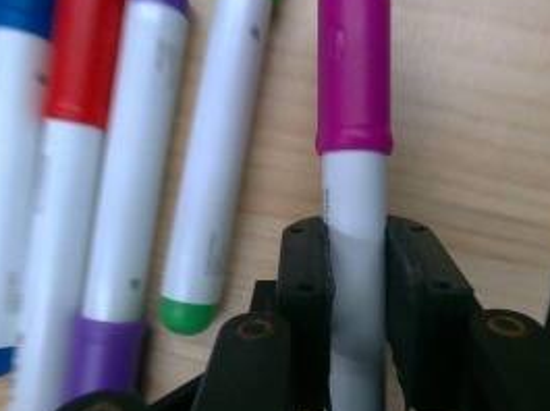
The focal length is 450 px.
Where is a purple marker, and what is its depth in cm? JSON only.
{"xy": [125, 181], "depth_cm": 11.5}
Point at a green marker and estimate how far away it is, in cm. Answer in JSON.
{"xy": [214, 150], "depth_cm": 11.4}
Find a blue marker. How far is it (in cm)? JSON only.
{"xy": [1, 169], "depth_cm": 11.4}
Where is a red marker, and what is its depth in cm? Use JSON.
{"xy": [67, 160], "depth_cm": 11.3}
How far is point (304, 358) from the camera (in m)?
0.07
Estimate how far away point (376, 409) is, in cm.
8.9
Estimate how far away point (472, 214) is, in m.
0.13
